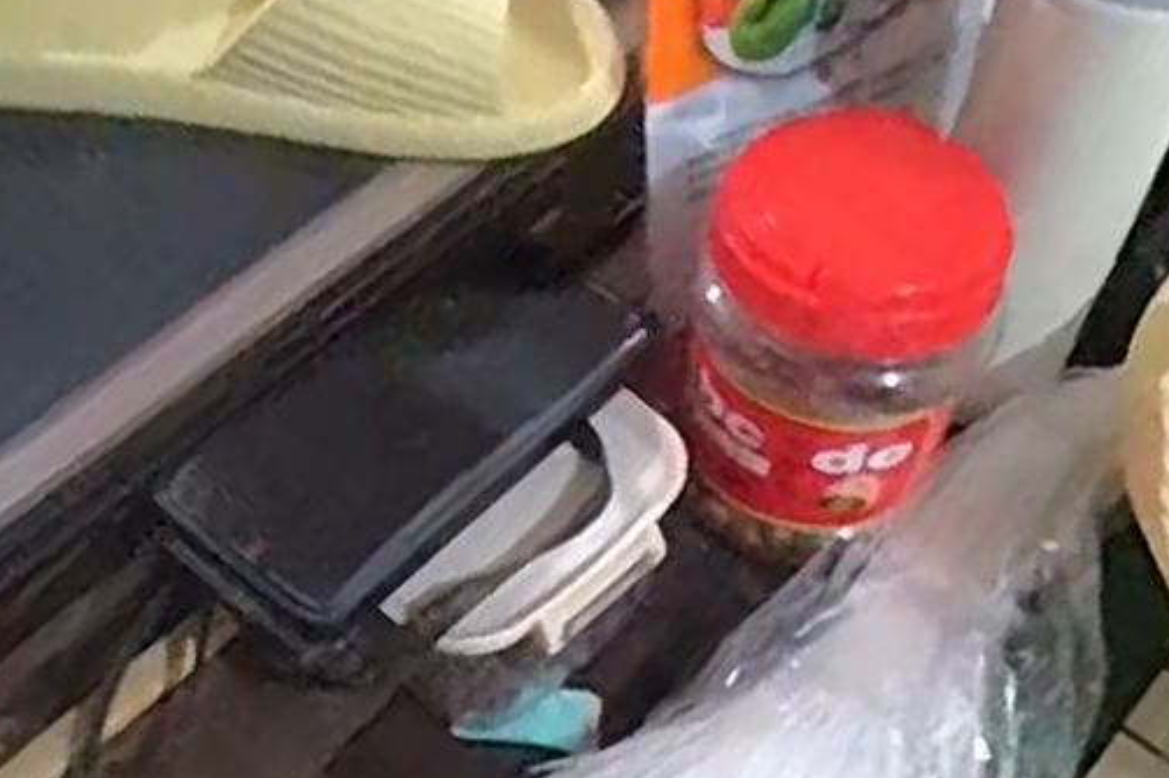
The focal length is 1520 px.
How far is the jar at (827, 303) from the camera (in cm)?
48.5
